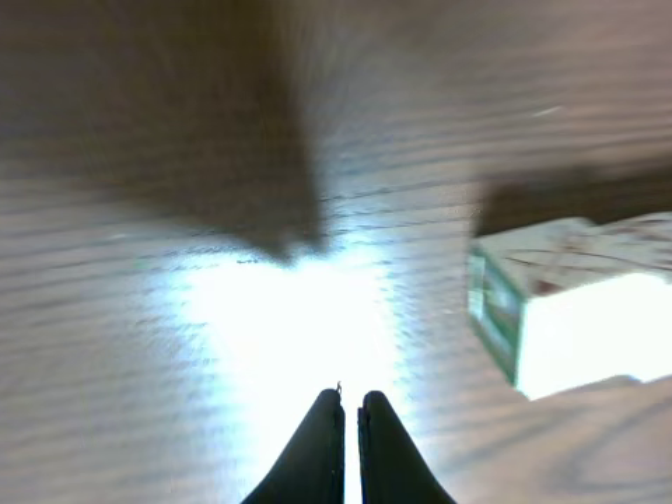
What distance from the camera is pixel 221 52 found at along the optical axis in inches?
3.06

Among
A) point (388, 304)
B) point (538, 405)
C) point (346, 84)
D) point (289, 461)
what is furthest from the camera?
point (538, 405)

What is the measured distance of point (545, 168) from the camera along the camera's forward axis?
0.337 feet

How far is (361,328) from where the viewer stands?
0.382ft

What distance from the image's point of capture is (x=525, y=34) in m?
0.086

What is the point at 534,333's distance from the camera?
0.089m

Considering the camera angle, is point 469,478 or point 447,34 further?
point 469,478

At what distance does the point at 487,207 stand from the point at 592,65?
3.6 centimetres

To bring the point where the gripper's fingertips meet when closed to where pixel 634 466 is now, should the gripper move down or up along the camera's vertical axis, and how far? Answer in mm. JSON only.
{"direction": "down", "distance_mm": 60}

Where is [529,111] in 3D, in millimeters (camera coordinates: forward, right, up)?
(95, 41, 30)

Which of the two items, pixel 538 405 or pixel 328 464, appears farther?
pixel 538 405

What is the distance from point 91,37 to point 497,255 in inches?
3.43

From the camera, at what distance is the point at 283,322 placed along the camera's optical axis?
11.0cm

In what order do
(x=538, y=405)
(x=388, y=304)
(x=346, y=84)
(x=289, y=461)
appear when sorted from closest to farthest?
1. (x=289, y=461)
2. (x=346, y=84)
3. (x=388, y=304)
4. (x=538, y=405)

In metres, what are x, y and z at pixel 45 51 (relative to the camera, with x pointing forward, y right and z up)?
(0.073, -0.046, 0.032)

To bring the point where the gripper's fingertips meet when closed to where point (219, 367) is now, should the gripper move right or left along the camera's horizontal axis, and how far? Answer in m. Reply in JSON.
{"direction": "left", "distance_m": 0.031}

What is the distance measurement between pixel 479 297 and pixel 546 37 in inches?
2.27

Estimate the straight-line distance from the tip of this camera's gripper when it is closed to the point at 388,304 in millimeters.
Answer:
30

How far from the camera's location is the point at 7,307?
0.309 ft

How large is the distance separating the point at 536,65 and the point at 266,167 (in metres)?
0.058

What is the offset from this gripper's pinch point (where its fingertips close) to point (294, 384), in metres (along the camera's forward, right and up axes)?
(0.027, -0.013, -0.001)

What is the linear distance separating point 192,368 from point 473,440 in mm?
99

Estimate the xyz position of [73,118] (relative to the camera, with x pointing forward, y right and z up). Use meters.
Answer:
(0.079, -0.045, 0.023)

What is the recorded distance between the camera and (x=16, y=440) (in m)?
0.113

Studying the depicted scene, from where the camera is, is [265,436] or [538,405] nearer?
[265,436]

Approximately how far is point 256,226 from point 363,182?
0.079ft

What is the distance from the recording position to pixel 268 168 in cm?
9.0
